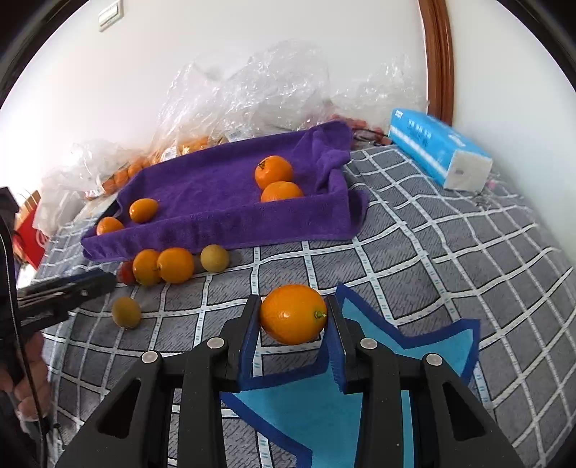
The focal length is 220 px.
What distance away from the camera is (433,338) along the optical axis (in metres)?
0.105

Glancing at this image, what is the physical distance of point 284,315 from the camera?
96mm

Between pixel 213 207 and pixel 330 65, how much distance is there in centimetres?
41.4

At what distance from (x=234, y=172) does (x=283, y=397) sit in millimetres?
290

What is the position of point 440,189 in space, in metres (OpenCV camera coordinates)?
(0.170, -0.064, 0.208)

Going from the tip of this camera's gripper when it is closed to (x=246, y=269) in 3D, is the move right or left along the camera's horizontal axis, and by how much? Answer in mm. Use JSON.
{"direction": "left", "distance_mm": 37}

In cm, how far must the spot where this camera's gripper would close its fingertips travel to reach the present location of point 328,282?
3.9

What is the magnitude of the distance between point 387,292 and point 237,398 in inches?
4.53

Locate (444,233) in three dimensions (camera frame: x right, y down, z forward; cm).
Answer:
(13.2, -1.0, 15.9)

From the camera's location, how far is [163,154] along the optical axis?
396 millimetres

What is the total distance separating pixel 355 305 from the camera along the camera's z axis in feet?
0.446

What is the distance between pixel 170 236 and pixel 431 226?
0.235m

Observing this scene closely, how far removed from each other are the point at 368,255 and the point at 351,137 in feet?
0.759

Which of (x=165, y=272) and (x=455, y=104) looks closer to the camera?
(x=165, y=272)

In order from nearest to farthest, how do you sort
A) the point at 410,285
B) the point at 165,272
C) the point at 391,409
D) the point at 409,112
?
1. the point at 391,409
2. the point at 410,285
3. the point at 165,272
4. the point at 409,112

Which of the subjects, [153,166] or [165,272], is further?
[153,166]

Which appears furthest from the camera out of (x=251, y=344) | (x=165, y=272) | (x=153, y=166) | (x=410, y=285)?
(x=153, y=166)

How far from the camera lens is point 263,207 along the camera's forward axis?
0.569ft

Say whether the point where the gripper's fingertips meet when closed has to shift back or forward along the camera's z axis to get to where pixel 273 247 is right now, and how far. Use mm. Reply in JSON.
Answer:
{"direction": "forward", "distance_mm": 59}

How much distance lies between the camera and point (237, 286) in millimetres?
161

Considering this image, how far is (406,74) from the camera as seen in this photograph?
11.57 inches

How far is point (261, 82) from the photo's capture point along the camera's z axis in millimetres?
288

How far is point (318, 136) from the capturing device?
0.931 ft

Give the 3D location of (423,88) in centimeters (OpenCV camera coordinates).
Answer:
(33.2, -39.9, 38.3)

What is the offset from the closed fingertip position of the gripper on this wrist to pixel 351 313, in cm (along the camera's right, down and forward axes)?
(3.6, 0.7, 0.3)

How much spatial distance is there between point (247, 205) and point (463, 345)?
0.605ft

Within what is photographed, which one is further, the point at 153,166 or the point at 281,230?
the point at 153,166
